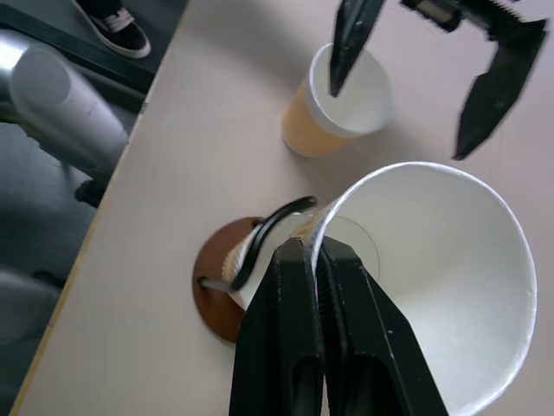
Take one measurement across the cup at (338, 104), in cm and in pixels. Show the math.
Physical size ≈ 6.9 cm
Edges: (300, 85), (383, 127)
Size in the image = √((383 - 300)² + (127 - 85)²) = 93 px
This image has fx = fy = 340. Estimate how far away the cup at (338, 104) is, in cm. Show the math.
Depth = focal length × physical size / size in the image = 340 × 6.9 / 93 = 25.2 cm
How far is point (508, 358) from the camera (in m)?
0.091
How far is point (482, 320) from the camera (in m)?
0.101
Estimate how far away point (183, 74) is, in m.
0.298
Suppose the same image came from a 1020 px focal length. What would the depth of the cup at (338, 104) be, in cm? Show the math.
Depth = focal length × physical size / size in the image = 1020 × 6.9 / 93 = 75.7 cm
